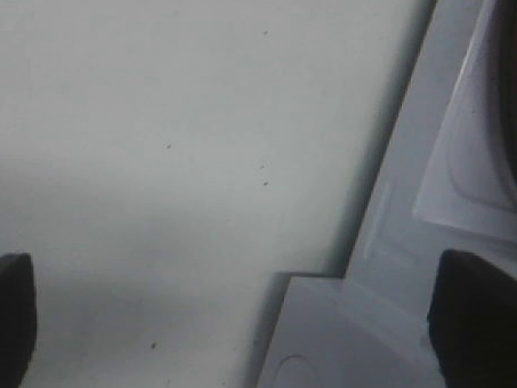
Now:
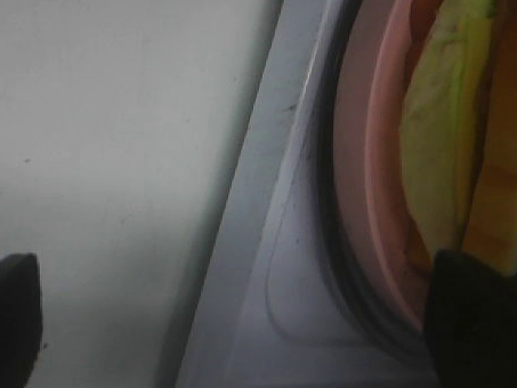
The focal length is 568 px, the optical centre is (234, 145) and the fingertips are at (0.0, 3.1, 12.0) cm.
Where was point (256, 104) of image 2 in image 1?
out of view
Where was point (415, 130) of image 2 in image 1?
out of view
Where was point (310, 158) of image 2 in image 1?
[490, 41]
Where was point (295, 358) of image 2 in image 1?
[464, 210]
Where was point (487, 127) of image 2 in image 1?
out of view
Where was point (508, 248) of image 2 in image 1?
out of view
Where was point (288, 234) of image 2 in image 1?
[468, 103]
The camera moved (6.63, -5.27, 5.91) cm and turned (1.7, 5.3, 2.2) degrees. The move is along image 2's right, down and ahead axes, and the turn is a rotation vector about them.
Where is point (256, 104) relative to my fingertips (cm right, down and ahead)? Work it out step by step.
In image 1: out of view, so can't triangulate
Depth ≈ 24.8 cm
Right of the camera = (x - centre x) · depth / focal length = (256 - 234) · 24.8 / 568 = 1.0 cm
Down from the camera = (y - centre y) · depth / focal length = (104 - 145) · 24.8 / 568 = -1.8 cm
From the fingertips = (right, down, depth) - fingertips = (1.0, -1.8, 24.8) - (0.0, 3.1, 12.0) = (1.0, -4.9, 12.8) cm
Is that point where the fingertips would close? no
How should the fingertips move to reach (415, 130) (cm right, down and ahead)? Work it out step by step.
In image 1: out of view, so can't triangulate
Depth ≈ 23.8 cm
Right of the camera = (x - centre x) · depth / focal length = (415 - 234) · 23.8 / 568 = 7.6 cm
Down from the camera = (y - centre y) · depth / focal length = (130 - 145) · 23.8 / 568 = -0.6 cm
From the fingertips = (right, down, depth) - fingertips = (7.6, -0.6, 23.8) - (0.0, 3.1, 12.0) = (7.6, -3.7, 11.8) cm
Is that point where the fingertips would close? no
